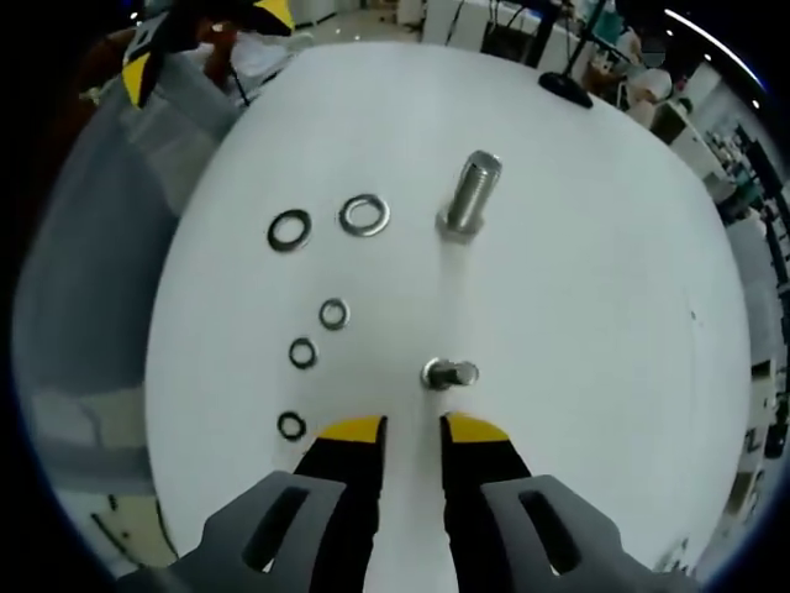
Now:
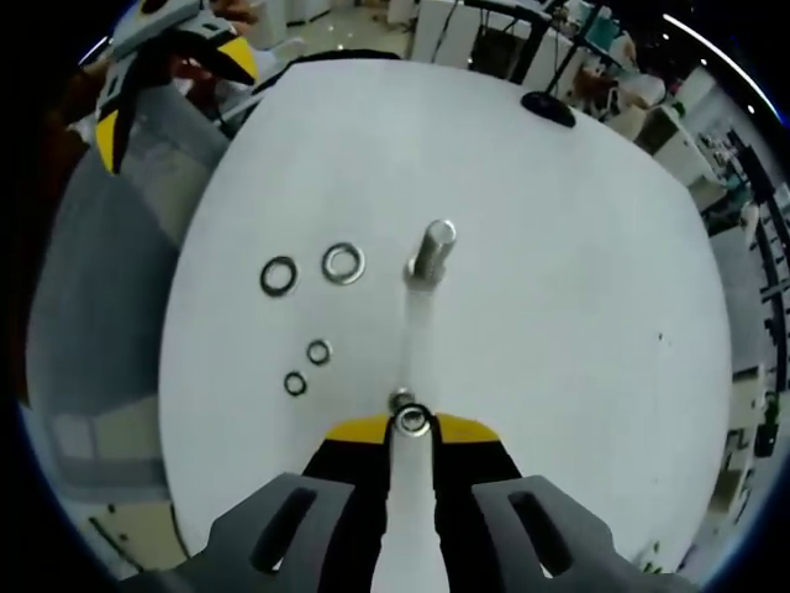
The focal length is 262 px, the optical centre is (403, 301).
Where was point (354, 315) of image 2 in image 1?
[378, 271]
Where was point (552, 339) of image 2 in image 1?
[595, 307]
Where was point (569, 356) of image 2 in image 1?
[612, 327]
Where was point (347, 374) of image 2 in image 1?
[367, 340]
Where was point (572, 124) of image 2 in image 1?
[589, 105]
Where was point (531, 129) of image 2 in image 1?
[551, 106]
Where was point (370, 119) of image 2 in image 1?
[390, 87]
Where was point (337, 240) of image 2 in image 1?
[358, 192]
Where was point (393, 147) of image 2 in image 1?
[415, 111]
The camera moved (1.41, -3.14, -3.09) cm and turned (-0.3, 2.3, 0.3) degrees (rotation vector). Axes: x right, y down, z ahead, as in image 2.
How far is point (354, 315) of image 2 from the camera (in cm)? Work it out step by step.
Match in image 1: (378, 271)
Lens distortion: small
Without the rotation = (378, 271) rotated by (0.3, -2.3, -0.3) degrees = (367, 270)
Disparity in y = 270 - 315 = -45 px
Pixels from centre = 270 - 301 = -31 px
Depth = (focal length * move down - pixels from centre * move ahead) / disparity = (262 * (-3.14) - (-31) * (-3.09)) / (-45) = (-822.68 - 95.79) / (-45) = -918.47 / (-45) = 20.4 cm
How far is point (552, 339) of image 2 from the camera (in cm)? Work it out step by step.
Match in image 1: (595, 307)
Lens distortion: too large to triangulate
Estimated depth: about 20.8 cm
